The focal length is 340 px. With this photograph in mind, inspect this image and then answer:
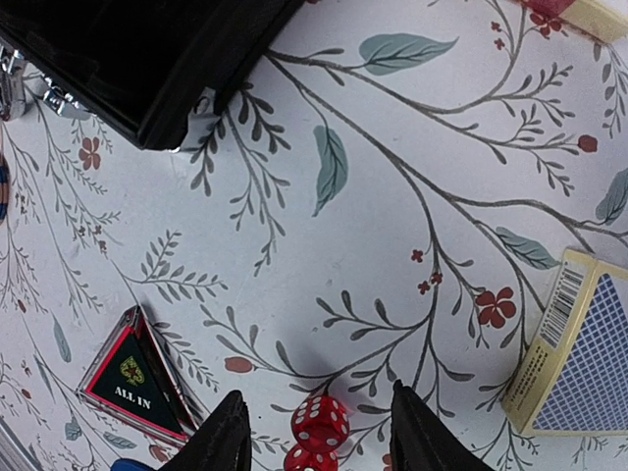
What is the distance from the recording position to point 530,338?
0.10 metres

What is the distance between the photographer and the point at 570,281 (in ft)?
0.29

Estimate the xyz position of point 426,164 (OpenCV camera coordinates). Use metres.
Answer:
(0.034, -0.021, 0.098)

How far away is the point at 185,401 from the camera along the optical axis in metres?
0.12

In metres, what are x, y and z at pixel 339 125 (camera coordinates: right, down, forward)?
(0.007, -0.033, 0.100)

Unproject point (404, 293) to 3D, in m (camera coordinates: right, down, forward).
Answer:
(0.029, 0.019, 0.104)

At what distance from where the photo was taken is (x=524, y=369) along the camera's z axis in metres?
0.10

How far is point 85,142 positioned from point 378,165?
115mm

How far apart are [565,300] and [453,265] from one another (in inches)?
1.64

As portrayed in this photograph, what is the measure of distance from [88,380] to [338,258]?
128 millimetres

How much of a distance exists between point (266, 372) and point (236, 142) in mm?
81

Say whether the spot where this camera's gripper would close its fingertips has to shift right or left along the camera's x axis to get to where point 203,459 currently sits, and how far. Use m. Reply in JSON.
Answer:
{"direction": "left", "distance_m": 0.025}

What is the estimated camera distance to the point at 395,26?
0.09 m

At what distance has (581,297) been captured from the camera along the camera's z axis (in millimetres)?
80

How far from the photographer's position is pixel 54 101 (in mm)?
79

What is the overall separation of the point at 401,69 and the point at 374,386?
0.11 m

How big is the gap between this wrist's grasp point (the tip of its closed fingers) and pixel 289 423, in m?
0.03

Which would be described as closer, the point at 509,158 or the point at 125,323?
the point at 509,158

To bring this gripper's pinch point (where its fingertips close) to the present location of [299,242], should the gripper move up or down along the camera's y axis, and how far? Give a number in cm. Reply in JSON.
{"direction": "up", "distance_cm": 4.9}

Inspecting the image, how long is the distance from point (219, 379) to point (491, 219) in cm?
11.3

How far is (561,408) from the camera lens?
83 millimetres

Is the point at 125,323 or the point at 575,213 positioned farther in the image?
the point at 125,323

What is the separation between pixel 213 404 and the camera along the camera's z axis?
0.392ft

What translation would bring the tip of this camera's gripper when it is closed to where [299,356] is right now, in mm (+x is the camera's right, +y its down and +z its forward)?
(-7, -9, 18)
